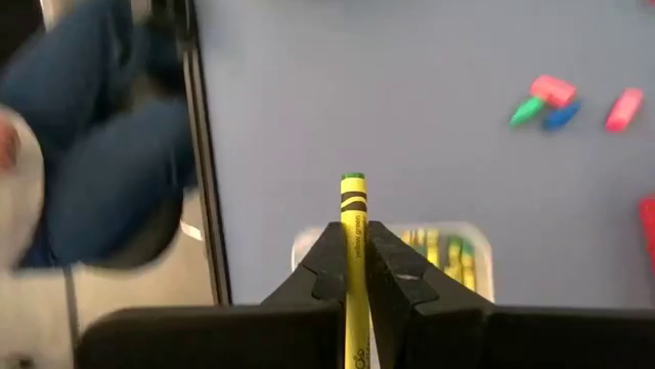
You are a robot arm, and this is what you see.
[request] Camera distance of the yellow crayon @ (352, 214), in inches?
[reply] Approximately 4.0 in
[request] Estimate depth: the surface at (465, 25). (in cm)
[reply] Approximately 24.7 cm
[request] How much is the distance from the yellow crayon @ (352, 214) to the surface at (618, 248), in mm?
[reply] Approximately 215 mm
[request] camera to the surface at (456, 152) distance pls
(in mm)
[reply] Approximately 250 mm
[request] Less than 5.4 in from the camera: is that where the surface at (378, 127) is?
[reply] No
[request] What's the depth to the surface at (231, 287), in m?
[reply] Approximately 0.333 m
